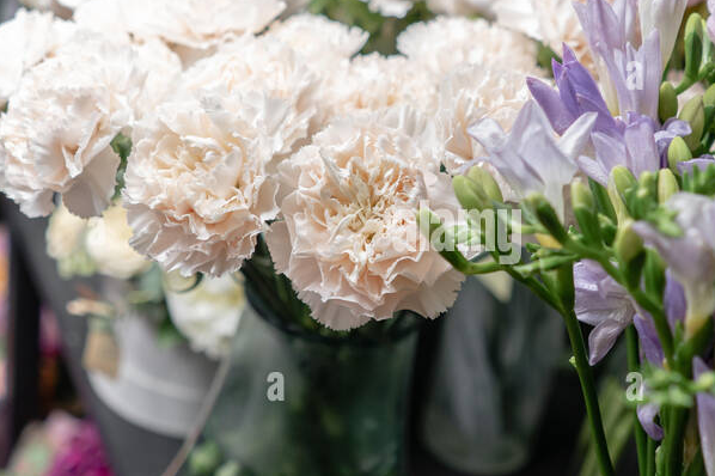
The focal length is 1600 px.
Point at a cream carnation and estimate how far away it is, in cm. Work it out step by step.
Pixel: (361, 229)
Edge pixels: (336, 124), (384, 318)
Size in the image = sqrt((384 - 336)**2 + (318 - 124)**2) = 200 px
True size ~ 7.8 cm
Distance = focal length * true size / size in the image = 1600 * 7.8 / 200 = 62.4 cm
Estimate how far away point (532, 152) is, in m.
0.560
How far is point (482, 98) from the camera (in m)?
0.630
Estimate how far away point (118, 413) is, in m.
1.017
